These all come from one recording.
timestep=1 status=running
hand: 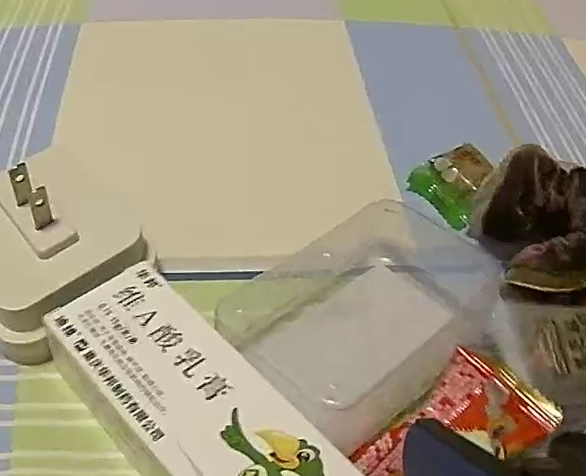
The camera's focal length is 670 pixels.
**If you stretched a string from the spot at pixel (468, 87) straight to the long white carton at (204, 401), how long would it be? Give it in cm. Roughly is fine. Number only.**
24

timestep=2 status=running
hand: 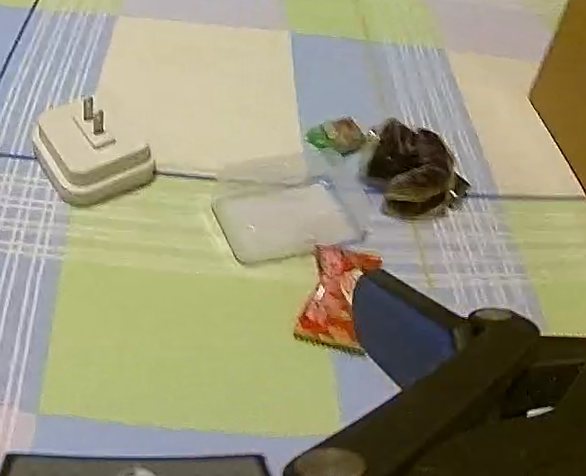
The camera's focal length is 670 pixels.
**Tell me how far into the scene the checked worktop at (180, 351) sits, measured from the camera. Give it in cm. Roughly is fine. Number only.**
35

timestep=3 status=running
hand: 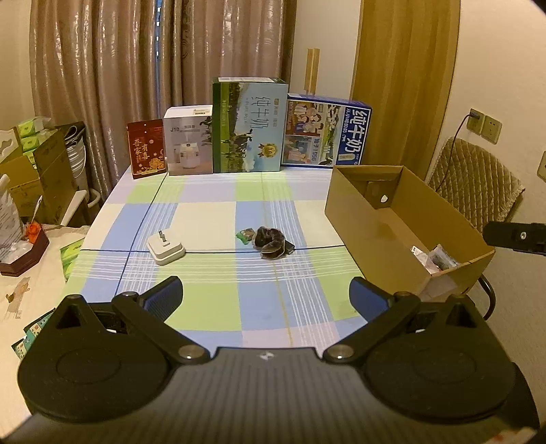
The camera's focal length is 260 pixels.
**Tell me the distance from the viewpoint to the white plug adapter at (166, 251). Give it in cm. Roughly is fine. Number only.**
45

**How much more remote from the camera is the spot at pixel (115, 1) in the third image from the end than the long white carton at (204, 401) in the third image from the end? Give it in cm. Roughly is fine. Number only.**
18

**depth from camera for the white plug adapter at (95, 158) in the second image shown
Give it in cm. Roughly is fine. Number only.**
38

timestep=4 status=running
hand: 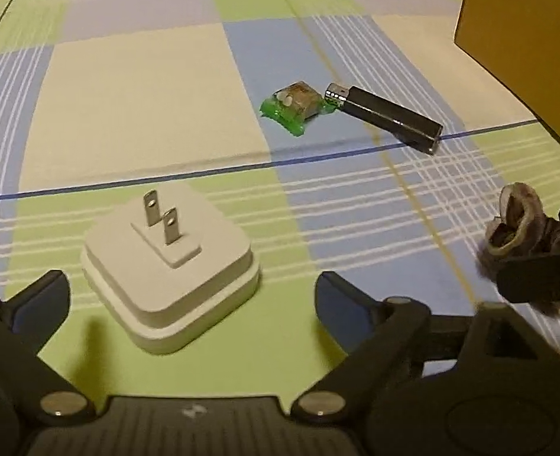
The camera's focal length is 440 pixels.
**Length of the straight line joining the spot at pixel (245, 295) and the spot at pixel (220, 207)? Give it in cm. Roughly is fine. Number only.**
6

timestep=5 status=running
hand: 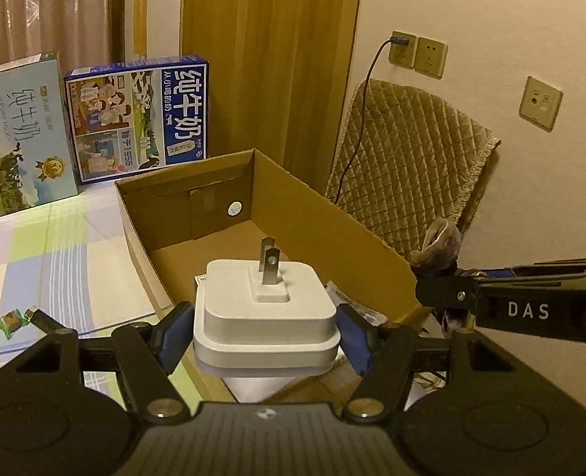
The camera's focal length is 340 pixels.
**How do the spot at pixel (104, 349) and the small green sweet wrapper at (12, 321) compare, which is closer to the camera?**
spot at pixel (104, 349)

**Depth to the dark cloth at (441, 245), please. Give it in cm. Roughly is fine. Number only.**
19

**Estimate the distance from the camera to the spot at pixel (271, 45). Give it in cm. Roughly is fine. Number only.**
75

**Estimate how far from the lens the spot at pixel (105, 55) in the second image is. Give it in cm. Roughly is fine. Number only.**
48

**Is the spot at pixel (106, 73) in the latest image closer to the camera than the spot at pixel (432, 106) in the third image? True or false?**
true

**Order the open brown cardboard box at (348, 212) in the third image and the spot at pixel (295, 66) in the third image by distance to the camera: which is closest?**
open brown cardboard box at (348, 212) in the third image

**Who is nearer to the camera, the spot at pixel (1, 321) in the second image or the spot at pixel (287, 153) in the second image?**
spot at pixel (1, 321) in the second image

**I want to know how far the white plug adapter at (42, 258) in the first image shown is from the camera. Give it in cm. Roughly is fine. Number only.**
20

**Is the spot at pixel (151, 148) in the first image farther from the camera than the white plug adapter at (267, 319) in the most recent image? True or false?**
true

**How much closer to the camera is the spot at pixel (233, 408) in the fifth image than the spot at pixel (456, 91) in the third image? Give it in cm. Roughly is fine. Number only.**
72

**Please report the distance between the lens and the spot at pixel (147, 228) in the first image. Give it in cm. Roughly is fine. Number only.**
25

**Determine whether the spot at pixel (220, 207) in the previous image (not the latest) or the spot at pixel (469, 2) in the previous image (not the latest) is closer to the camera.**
spot at pixel (220, 207) in the previous image (not the latest)

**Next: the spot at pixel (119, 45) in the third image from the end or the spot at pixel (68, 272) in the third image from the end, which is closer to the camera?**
spot at pixel (68, 272) in the third image from the end

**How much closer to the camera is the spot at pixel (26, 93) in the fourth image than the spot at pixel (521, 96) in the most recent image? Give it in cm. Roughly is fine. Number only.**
29

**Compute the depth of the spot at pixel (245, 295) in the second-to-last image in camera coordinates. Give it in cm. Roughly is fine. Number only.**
19

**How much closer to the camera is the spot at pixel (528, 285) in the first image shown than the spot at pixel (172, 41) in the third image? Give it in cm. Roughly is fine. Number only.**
94

